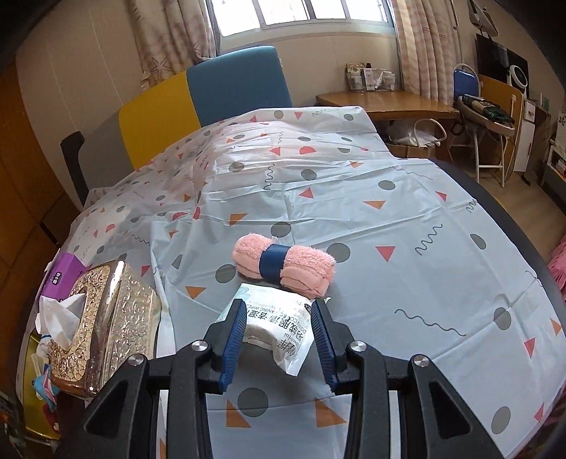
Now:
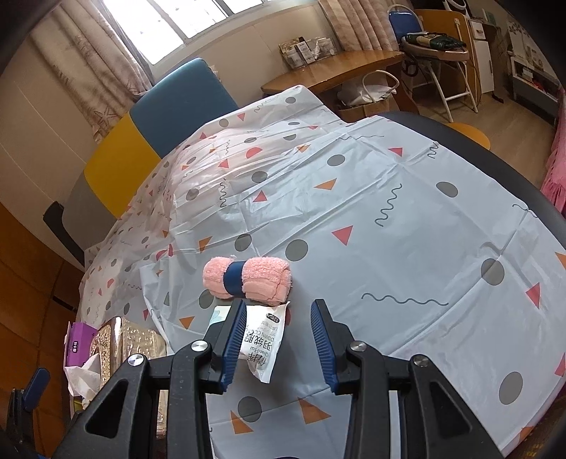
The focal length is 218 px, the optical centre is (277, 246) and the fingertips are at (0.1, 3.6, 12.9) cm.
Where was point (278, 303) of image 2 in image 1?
[315, 297]
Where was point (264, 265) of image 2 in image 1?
[313, 255]
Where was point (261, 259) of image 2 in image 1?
[310, 249]
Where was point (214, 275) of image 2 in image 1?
[250, 250]
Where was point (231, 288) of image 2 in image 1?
[266, 269]
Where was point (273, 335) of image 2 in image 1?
[306, 327]
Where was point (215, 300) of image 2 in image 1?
[236, 278]
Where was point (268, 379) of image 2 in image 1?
[296, 371]
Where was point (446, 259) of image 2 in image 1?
[469, 298]
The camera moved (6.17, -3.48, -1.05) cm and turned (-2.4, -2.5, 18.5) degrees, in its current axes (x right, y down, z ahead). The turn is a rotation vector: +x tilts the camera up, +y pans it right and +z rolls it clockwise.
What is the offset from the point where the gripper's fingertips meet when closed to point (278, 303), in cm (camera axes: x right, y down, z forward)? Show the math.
Same point in image 1: (315, 297)
Lens distortion: small
With the camera's turn undone = (315, 297) rotated by (2.4, 2.5, -18.5) degrees = (337, 272)
Disparity in x = 337 − 278 = 59 px
Pixels from centre = 337 − 277 = 60 px
Depth = (focal length × move right − pixels from centre × move ahead) / disparity = (218 × 6.17 − 60 × (-1.05)) / 59 = (1345.06 − (-63)) / 59 = 1408.06 / 59 = 23.9 cm
Right of the camera ≈ 0.1 cm
Down from the camera ≈ 6.4 cm
From the fingertips = (right, down, depth) − fingertips = (0.1, 6.4, 23.9) − (0.1, 3.6, 12.9) = (0.0, 2.8, 11.0) cm
Between the fingers? no
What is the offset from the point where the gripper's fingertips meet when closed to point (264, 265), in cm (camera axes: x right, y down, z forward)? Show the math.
Same point in image 1: (313, 255)
Lens distortion: small
With the camera's turn undone = (313, 255) rotated by (2.4, 2.5, -18.5) degrees = (322, 233)
Disparity in x = 322 − 264 = 58 px
Pixels from centre = 322 − 277 = 45 px
Depth = (focal length × move right − pixels from centre × move ahead) / disparity = (218 × 6.17 − 45 × (-1.05)) / 58 = (1345.06 − (-47.25)) / 58 = 1392.31 / 58 = 24.0 cm
Right of the camera = (x − centre x) × depth / focal length = (264 − 277) × 24.0 / 218 = -1.4 cm
Down from the camera = (y − centre y) × depth / focal length = (265 − 246) × 24.0 / 218 = 2.1 cm
From the fingertips = (right, down, depth) − fingertips = (-1.4, 2.1, 24.0) − (0.1, 3.6, 12.9) = (-1.5, -1.5, 11.1) cm
Between the fingers? no
